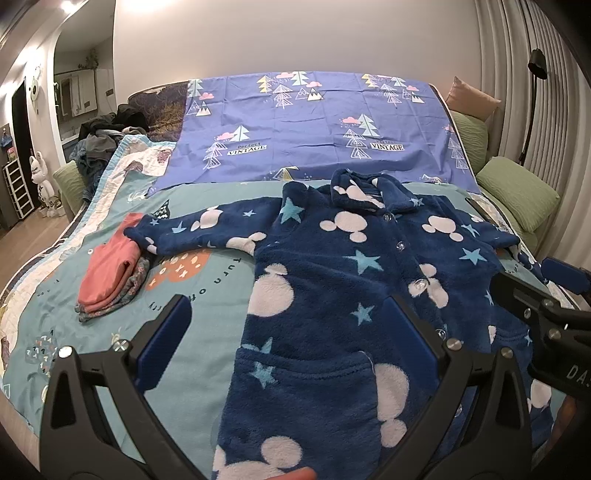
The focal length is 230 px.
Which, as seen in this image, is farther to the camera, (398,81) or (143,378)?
(398,81)

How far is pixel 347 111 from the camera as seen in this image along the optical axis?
0.85m

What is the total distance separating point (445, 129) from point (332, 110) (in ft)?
1.87

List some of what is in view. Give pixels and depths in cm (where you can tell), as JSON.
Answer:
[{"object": "purple tree-print sheet", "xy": [313, 122], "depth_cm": 84.7}, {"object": "teal quilt", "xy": [200, 347]}]

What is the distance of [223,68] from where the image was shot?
0.99 metres

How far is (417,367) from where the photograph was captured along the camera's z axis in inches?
2.52

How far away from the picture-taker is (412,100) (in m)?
0.84

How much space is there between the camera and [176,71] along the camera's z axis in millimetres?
969

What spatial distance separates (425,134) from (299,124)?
22.67 inches

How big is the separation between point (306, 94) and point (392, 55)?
666 mm

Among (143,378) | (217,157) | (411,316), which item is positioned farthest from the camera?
(217,157)

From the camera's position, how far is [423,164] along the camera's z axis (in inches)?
30.42

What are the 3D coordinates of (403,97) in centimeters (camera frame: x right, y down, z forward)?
(56.6, -67.1, 84.6)

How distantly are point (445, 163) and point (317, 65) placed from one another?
2.759 feet

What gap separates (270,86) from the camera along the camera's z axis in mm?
885

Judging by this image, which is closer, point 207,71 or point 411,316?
point 411,316

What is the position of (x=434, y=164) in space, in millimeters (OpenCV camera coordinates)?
(613, -295, 766)

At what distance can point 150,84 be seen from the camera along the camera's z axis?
100.4 cm
